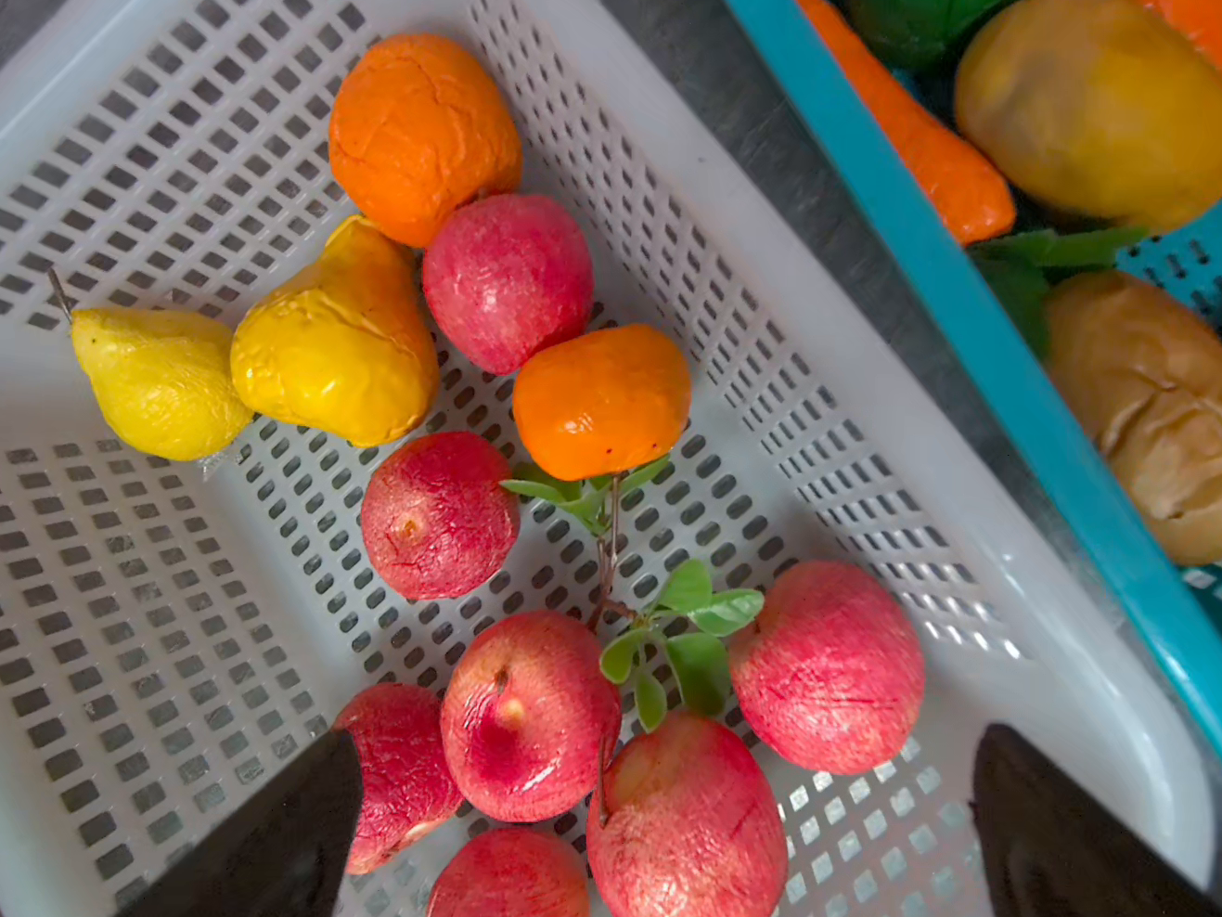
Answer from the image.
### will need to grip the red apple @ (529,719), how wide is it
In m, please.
I'd put it at 0.056 meters.

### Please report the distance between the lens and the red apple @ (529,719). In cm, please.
About 19.8 centimeters from the camera.

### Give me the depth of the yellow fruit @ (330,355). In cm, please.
It's 20.7 centimeters away.

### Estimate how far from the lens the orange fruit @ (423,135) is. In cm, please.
The depth is 20.7 centimeters.

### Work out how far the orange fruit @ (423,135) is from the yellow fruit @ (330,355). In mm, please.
About 75 millimeters, straight-line.

